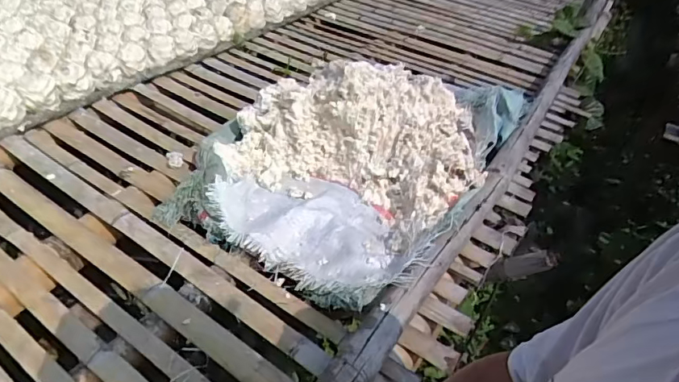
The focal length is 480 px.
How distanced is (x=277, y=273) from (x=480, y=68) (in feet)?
3.677

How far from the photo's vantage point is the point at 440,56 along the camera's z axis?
166.2cm

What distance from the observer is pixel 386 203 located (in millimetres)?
978

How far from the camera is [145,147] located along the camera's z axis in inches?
43.55

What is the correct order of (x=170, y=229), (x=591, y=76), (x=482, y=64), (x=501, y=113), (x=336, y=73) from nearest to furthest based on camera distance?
1. (x=170, y=229)
2. (x=336, y=73)
3. (x=501, y=113)
4. (x=482, y=64)
5. (x=591, y=76)

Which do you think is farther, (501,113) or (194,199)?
(501,113)

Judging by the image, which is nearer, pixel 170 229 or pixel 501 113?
pixel 170 229

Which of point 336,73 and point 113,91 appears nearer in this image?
point 336,73

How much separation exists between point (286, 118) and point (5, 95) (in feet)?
2.097

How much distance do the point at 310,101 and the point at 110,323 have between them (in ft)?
1.932

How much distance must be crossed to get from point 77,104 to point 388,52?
0.987m

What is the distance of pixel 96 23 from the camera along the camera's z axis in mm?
1425

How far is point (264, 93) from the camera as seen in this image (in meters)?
1.087

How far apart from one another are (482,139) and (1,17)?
138.3cm

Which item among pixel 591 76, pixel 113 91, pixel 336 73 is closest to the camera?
pixel 336 73

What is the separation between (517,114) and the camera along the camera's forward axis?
3.913 feet

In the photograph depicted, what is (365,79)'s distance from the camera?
3.406 feet

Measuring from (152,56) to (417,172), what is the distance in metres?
0.876

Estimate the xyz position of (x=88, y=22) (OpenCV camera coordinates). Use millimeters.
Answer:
(-748, -503, 1428)

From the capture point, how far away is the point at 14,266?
806 millimetres

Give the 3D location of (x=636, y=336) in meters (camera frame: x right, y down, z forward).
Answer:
(0.150, 0.074, 0.243)

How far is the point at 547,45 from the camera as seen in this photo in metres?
1.786

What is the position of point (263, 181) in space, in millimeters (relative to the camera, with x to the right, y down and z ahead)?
(-158, -19, 995)
